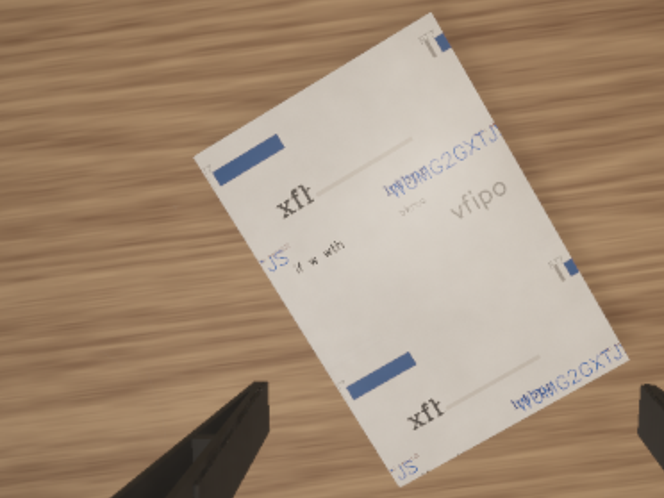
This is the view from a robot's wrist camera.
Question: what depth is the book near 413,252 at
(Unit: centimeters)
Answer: 24.5 centimeters

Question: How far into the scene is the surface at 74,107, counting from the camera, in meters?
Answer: 0.277 meters

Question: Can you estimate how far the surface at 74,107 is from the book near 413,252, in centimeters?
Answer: 18.4 centimeters

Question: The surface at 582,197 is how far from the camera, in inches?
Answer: 9.2 inches

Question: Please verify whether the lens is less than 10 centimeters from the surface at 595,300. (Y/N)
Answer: N

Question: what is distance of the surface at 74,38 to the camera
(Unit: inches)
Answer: 10.7 inches

